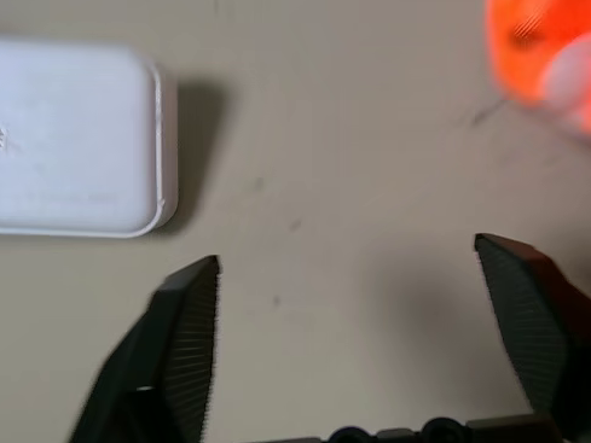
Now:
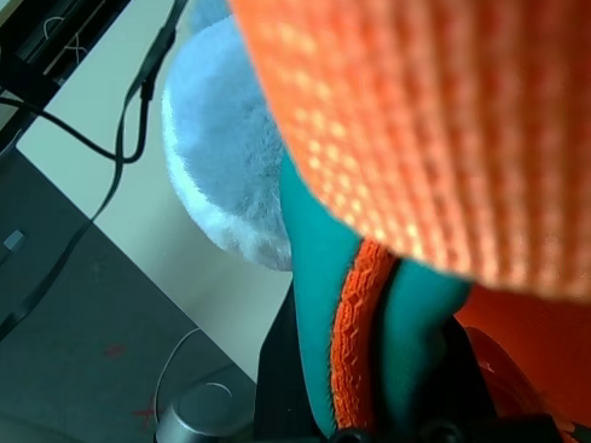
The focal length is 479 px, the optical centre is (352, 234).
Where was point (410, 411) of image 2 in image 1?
moved
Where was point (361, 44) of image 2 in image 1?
out of view
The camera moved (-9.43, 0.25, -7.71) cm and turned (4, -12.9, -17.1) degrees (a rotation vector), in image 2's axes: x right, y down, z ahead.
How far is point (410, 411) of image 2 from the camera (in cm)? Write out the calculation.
Match in image 1: it moved, so can't triangulate
Depth by eye ≈ 7.7 cm
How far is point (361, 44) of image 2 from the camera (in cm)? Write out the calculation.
Match in image 1: out of view, so can't triangulate
Depth by eye ≈ 4.6 cm
